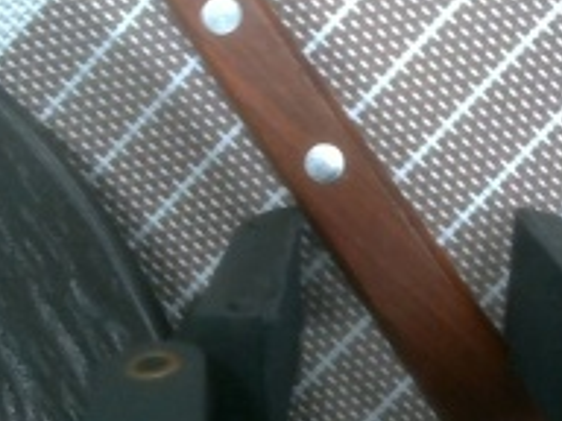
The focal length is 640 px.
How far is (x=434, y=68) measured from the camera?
4.03 inches

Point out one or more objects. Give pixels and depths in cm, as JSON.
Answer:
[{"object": "knife", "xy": [358, 214], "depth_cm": 9.4}]

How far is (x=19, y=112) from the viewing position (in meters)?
0.090

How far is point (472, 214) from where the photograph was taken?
0.104 meters

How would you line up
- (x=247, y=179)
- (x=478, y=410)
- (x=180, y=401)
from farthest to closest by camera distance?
(x=247, y=179) > (x=478, y=410) > (x=180, y=401)

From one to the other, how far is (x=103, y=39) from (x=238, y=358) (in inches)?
2.51

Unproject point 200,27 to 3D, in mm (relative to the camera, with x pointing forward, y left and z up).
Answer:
(101, 12, 28)

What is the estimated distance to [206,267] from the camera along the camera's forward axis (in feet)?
0.362

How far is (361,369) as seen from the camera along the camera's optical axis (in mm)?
109

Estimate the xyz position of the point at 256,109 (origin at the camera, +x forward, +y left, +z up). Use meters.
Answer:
(0.101, 0.004, 0.016)

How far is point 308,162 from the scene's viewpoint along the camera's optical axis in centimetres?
9.5

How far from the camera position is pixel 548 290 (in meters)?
0.076

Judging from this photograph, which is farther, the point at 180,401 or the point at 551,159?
the point at 551,159

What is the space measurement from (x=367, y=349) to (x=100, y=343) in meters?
0.043

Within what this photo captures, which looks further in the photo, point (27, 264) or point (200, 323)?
point (27, 264)

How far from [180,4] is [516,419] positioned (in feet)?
0.264

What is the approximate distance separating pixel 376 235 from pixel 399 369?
0.028 m

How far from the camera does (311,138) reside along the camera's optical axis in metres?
0.100
